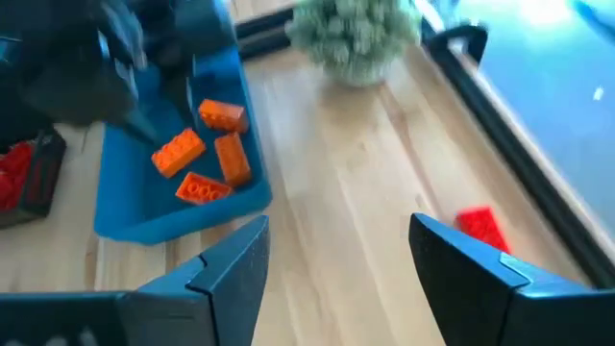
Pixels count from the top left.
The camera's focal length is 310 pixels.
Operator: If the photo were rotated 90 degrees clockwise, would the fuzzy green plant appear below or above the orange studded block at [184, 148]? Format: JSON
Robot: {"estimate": "below"}
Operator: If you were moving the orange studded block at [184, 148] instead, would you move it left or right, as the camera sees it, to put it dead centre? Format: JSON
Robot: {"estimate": "right"}
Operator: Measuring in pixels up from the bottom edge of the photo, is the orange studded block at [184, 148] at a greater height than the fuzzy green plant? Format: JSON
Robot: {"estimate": "no"}
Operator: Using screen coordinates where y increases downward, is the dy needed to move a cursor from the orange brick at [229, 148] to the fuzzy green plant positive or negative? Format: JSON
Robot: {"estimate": "negative"}
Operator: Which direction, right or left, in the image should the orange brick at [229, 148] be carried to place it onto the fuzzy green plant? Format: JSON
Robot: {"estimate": "right"}
